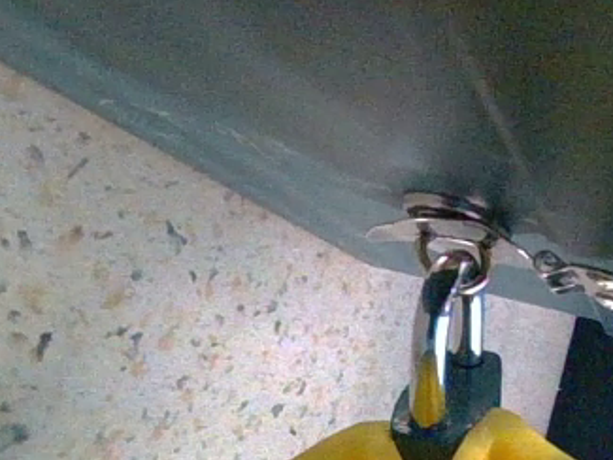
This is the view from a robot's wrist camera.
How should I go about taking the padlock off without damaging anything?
Unlock it first, then gently slide the shackle out.
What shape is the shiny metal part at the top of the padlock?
It is a U-shaped loop with a rounded bend at the top.
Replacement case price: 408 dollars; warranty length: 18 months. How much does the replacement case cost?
408 dollars
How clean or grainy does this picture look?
The picture looks grainy, with visible noise especially in the dark areas.
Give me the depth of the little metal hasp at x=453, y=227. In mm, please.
98 mm.
